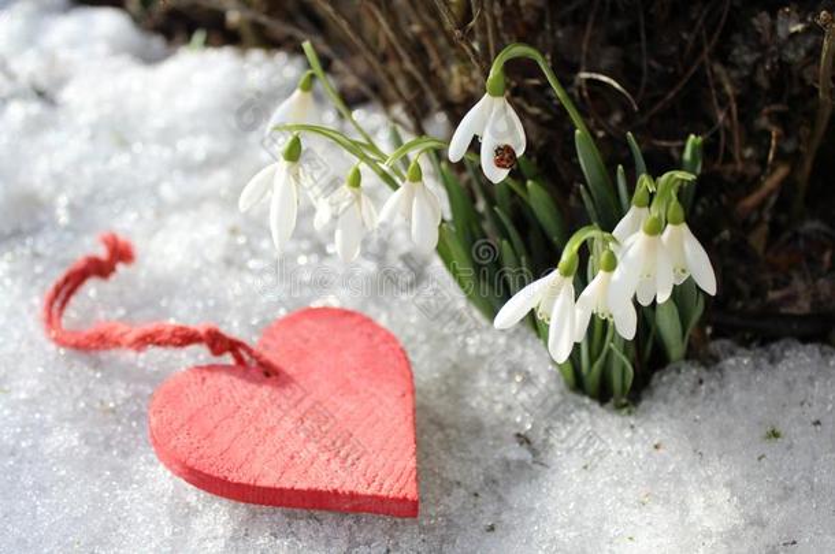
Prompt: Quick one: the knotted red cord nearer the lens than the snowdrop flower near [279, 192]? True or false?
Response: False.

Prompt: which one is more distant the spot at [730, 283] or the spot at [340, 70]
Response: The spot at [340, 70].

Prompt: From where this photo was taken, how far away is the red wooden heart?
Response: I'd say 42.1 cm.

